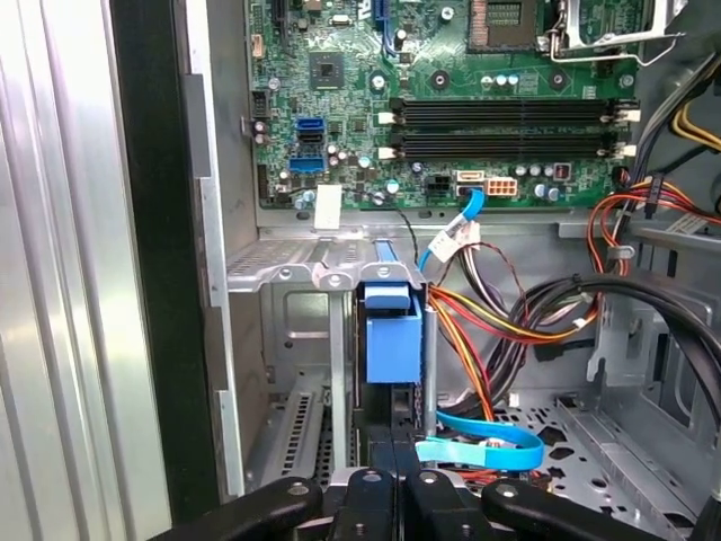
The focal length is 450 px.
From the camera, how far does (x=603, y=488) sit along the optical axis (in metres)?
0.25

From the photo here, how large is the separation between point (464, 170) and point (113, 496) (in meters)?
0.26

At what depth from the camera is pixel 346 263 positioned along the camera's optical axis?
18.6 centimetres

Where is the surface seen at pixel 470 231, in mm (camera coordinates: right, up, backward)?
(75, 30, -303)

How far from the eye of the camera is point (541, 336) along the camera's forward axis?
255mm

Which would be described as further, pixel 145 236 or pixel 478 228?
pixel 478 228

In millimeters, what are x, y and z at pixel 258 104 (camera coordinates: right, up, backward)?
(-65, 109, -281)

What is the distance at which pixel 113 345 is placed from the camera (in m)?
0.15

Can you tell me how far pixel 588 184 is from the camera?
29.6 centimetres

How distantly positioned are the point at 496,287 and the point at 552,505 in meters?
0.24

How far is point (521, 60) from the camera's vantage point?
279 millimetres

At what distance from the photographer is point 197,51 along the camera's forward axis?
13.9cm

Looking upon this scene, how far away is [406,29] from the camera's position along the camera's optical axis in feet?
0.90

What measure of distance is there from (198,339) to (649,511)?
23.5 cm

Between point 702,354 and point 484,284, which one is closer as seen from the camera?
point 702,354

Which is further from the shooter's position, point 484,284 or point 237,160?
point 484,284

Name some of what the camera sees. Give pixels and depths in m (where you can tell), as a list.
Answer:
- disk (394, 344): 0.168 m
- blue flat data cable (486, 451)

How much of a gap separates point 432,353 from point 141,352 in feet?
0.36
